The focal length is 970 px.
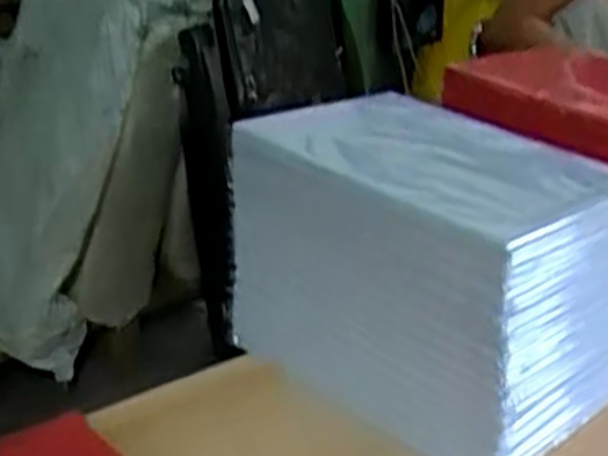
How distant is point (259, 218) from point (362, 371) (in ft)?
0.522

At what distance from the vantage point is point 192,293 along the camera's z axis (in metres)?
2.386

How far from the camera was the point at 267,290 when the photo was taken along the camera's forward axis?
0.876 m

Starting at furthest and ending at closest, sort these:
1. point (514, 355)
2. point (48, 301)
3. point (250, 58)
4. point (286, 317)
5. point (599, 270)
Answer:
point (250, 58), point (48, 301), point (286, 317), point (599, 270), point (514, 355)

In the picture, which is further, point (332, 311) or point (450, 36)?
point (450, 36)

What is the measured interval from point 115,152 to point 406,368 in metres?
1.299

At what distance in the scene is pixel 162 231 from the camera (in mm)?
2229

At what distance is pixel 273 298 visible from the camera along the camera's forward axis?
0.875 metres

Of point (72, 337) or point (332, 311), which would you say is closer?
point (332, 311)

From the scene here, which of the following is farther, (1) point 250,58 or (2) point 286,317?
(1) point 250,58

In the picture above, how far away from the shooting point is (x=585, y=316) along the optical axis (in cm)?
78.8

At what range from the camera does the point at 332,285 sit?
82.9 cm

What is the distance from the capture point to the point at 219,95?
2.181 meters

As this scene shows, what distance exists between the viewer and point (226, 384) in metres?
0.863

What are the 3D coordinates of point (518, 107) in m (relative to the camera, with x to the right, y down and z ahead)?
(0.194, -0.109, 0.878)

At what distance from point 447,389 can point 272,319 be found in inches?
7.49

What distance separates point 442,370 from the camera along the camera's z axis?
76.8cm

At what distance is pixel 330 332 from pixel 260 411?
0.091m

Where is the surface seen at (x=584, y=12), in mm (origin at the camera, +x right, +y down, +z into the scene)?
(500, -385, 1731)

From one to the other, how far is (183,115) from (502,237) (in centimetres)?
154.2

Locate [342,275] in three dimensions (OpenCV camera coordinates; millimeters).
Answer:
(32, 40, 816)

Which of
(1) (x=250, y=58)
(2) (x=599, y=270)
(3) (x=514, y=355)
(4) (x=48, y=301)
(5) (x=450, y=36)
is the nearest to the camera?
(3) (x=514, y=355)

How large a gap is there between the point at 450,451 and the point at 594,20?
1193mm
